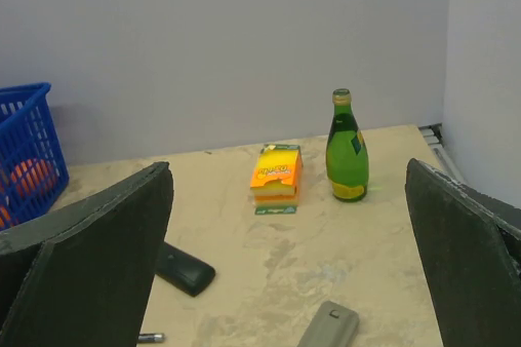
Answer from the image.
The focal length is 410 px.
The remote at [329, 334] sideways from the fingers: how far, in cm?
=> right 4.4 centimeters
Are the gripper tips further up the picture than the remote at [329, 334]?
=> yes
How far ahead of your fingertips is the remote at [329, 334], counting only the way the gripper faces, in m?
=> 0.020 meters
